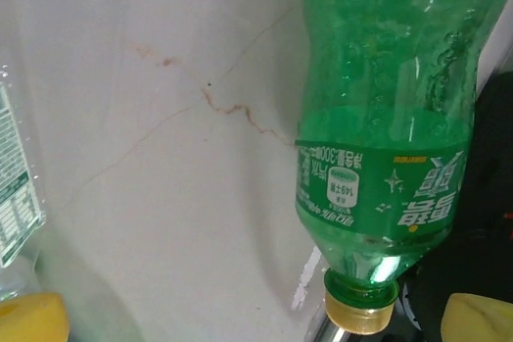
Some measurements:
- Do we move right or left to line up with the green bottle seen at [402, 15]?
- Right, that's it.
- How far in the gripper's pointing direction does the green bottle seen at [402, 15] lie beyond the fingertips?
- About 2.2 in.
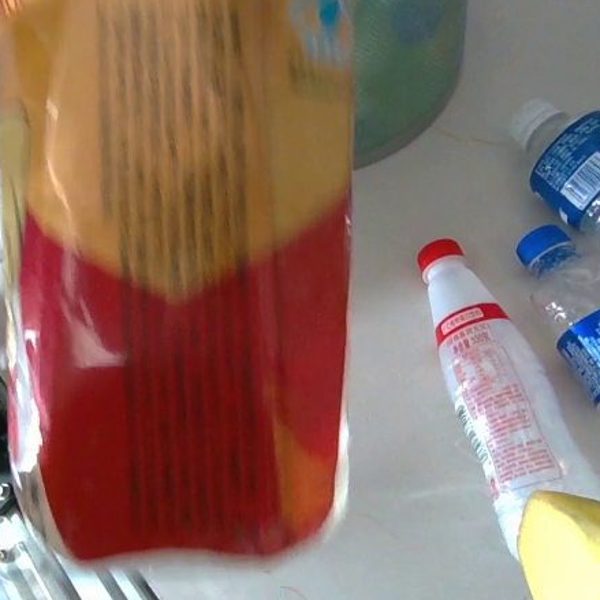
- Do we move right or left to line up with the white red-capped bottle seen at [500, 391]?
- Right, that's it.
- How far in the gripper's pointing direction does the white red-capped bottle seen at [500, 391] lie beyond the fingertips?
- About 7.0 in.
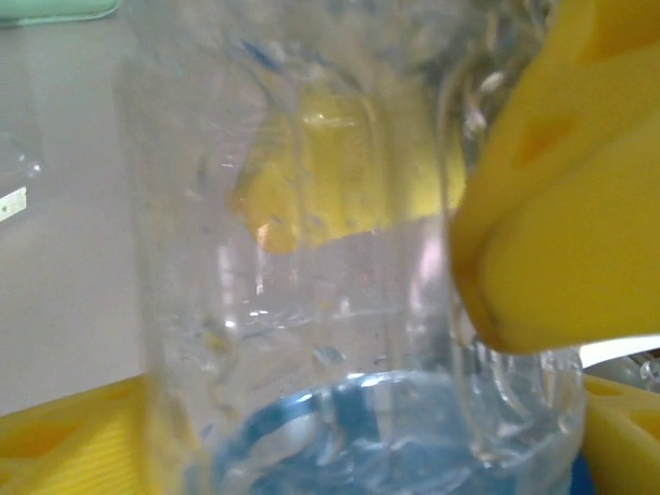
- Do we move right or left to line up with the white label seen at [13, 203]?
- Left, that's it.
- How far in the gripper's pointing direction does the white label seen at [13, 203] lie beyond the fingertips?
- About 11.1 in.
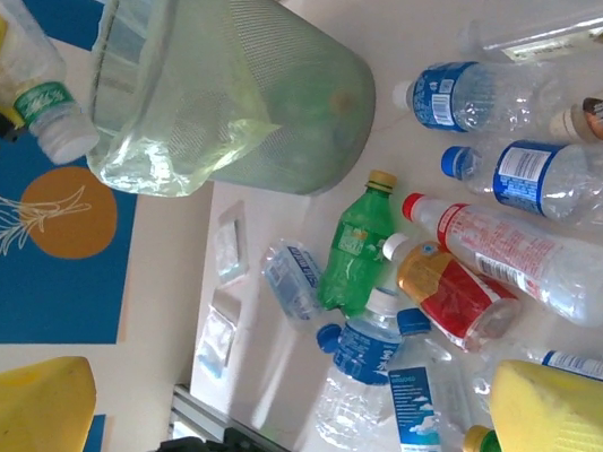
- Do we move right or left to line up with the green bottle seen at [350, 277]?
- Right, that's it.
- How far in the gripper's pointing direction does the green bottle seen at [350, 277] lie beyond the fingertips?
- About 12.9 in.
